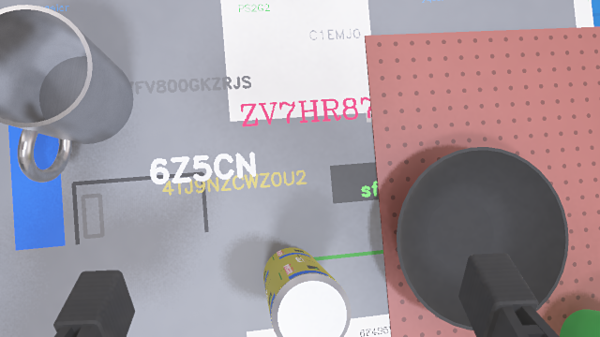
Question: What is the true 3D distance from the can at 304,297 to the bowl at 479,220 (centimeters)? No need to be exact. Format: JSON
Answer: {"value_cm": 24}

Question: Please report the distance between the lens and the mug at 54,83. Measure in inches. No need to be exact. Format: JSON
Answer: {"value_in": 15}

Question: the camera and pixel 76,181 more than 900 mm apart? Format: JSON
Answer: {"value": false}

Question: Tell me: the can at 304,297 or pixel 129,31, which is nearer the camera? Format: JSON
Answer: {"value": "can at 304,297"}

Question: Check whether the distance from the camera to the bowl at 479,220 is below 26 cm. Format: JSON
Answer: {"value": false}

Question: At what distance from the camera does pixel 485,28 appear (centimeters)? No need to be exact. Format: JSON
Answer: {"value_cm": 45}

